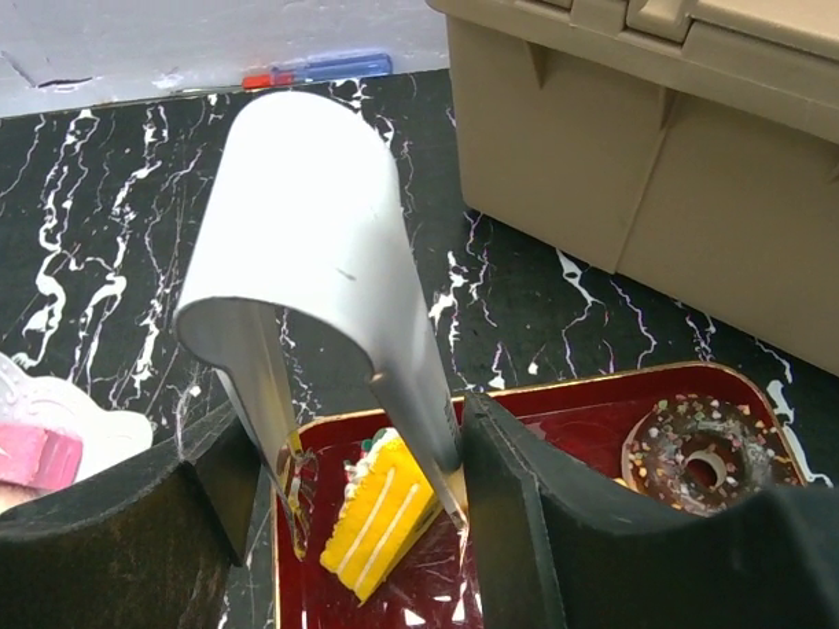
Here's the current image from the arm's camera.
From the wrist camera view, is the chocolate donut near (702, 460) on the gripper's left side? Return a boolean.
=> false
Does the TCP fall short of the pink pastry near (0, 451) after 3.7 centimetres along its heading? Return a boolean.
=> true
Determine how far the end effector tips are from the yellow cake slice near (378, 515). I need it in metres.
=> 0.128 metres
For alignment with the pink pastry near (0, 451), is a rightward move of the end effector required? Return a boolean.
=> false
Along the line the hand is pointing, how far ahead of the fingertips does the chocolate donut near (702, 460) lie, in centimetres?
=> 4.2 centimetres
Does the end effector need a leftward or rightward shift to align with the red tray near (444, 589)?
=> right
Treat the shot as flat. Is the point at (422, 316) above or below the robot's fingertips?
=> above
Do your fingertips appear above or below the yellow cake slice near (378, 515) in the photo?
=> above
